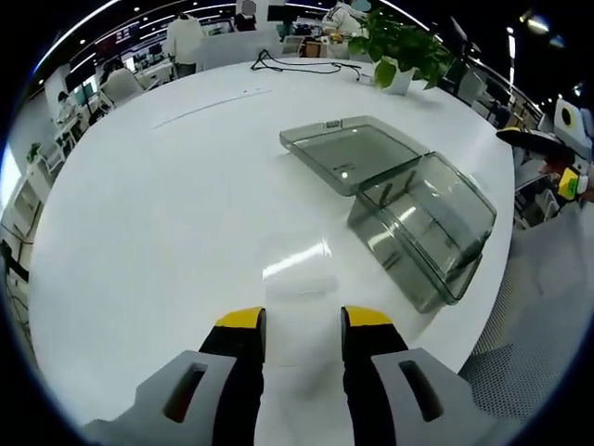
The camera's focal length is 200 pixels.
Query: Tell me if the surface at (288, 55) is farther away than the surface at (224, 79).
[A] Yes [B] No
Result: [A]
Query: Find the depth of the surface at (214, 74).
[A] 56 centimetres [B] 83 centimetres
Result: [A]
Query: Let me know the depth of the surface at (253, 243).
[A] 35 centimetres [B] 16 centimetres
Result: [B]
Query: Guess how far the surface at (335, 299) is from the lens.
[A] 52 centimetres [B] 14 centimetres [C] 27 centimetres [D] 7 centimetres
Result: [B]
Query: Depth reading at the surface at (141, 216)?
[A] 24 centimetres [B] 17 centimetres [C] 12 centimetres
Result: [B]
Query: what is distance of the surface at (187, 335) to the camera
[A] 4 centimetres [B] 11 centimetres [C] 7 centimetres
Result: [B]
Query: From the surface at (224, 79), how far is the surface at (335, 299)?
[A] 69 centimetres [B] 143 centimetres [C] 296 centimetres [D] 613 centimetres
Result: [A]
